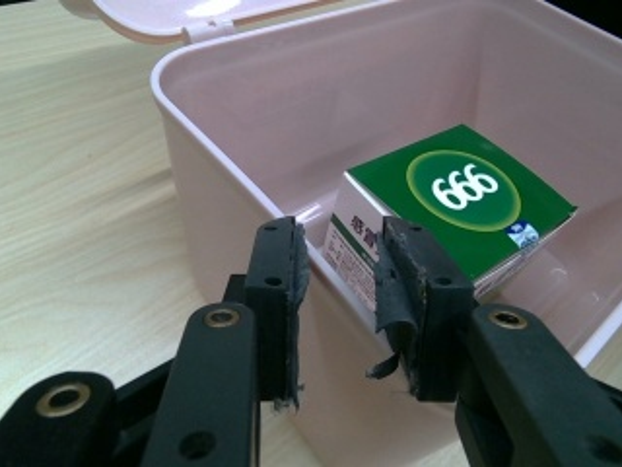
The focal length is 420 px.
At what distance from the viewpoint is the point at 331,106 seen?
0.225 meters

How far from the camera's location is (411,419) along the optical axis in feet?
0.307

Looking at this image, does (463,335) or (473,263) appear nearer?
(463,335)

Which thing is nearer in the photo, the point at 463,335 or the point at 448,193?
the point at 463,335

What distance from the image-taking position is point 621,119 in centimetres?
22.4

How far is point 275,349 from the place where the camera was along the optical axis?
7.6cm

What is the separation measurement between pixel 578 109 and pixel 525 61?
4.1cm

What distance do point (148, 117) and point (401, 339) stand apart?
0.303 meters

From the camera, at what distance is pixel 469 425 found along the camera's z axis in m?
0.070

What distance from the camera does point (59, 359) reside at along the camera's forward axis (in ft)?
0.668

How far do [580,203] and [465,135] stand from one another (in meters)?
0.091

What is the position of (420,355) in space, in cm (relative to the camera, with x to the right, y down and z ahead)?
(2.0, 2.2, 7.7)

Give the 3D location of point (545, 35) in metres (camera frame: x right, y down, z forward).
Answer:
(0.130, -0.109, 0.234)

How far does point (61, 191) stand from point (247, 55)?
0.171 m

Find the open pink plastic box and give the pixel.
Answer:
(212, 183)

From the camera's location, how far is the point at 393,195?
0.190 metres

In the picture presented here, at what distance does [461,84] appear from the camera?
0.897ft

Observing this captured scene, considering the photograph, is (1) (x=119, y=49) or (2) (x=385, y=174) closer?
(2) (x=385, y=174)
